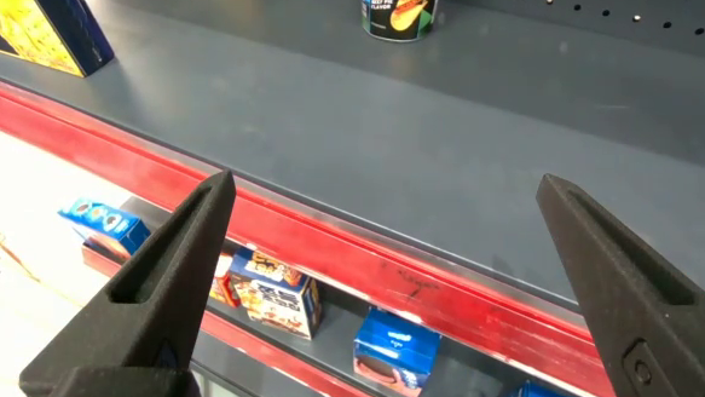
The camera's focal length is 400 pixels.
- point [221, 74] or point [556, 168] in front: point [556, 168]
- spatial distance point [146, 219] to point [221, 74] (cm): 41.7
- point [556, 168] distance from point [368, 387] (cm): 42.1
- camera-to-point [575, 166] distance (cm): 26.8
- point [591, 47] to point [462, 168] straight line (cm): 20.6
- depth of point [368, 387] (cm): 55.4
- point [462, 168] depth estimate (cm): 26.6
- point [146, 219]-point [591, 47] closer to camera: point [591, 47]
